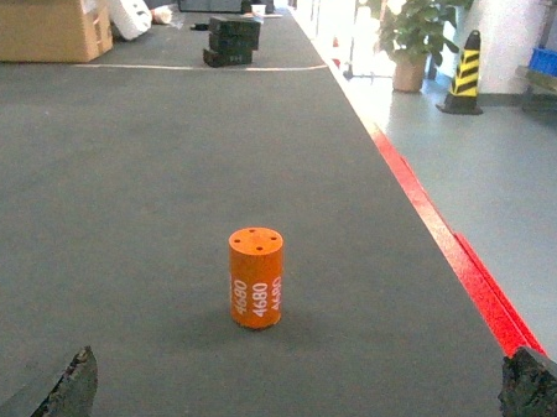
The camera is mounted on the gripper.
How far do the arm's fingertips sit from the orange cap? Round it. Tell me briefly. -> 31 centimeters in a straight line.
